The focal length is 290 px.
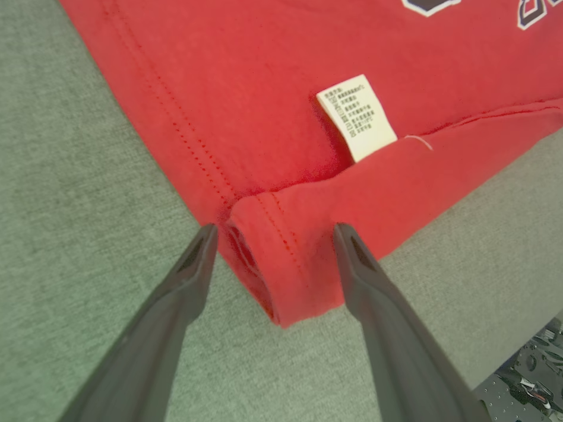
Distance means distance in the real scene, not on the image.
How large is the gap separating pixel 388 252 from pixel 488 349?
99 mm

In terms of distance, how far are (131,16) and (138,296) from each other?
0.351 feet

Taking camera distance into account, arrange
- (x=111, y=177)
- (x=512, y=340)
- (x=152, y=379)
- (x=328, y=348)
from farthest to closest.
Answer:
(x=512, y=340), (x=328, y=348), (x=111, y=177), (x=152, y=379)

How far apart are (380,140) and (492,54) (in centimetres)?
10.5

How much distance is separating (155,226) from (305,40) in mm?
104

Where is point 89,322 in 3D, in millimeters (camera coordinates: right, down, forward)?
(-66, 39, 95)

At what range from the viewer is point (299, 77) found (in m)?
0.13

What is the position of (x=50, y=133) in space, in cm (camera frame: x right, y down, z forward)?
(-8.1, -2.7, 9.8)

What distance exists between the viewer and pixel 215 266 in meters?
0.11

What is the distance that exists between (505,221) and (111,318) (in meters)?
0.22

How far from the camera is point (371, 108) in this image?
5.35 inches

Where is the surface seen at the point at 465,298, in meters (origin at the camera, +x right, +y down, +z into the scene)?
(0.106, 0.051, 0.165)

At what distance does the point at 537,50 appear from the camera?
188 millimetres

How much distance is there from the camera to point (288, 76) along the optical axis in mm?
128

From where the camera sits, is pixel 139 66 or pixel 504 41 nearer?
pixel 139 66

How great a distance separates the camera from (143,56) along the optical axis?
4.32 inches

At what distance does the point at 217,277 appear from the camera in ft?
0.37

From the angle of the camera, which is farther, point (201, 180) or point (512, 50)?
point (512, 50)

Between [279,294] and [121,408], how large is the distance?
0.07 meters

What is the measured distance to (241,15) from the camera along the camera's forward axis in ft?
0.41

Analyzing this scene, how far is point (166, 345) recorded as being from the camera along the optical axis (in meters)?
0.07

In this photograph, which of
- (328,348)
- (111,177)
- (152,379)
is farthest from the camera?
(328,348)

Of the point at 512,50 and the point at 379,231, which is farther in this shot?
the point at 512,50
